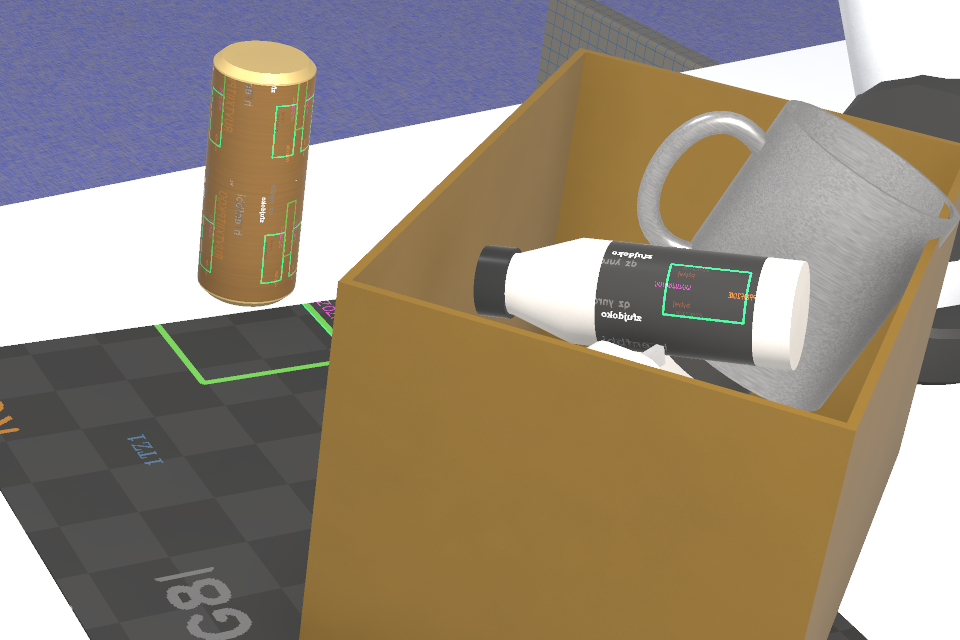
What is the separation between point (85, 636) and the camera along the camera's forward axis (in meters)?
0.86

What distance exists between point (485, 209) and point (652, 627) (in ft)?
0.74

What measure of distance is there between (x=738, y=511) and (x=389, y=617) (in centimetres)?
16.0

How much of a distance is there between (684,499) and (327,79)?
99.29 inches

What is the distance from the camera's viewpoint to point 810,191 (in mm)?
887

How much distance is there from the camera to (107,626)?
0.87 m

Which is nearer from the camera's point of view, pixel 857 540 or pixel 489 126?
pixel 857 540

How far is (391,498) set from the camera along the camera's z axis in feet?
2.71

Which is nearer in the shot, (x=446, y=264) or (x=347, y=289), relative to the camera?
(x=347, y=289)

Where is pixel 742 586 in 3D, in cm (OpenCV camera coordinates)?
(9.8, 9.9, 78.7)

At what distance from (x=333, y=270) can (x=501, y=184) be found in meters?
0.24

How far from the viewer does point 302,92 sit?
42.42 inches

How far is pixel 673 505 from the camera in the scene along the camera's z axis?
0.78 meters

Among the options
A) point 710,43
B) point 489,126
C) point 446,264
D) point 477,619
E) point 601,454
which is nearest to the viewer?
point 601,454

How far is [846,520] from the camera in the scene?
830mm

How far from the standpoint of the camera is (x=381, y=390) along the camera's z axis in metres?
0.81

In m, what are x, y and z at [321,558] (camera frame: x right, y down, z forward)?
(-0.064, 0.096, 0.852)
